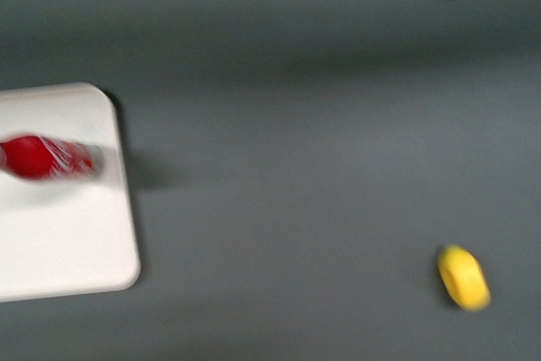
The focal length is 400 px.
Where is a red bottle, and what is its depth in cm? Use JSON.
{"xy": [37, 157], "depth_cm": 39.2}
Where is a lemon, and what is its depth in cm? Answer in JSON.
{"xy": [464, 278], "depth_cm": 48.9}
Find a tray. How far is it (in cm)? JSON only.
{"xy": [44, 241], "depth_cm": 52.3}
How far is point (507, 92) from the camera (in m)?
0.52
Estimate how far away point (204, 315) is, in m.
0.55
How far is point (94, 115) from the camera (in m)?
0.51
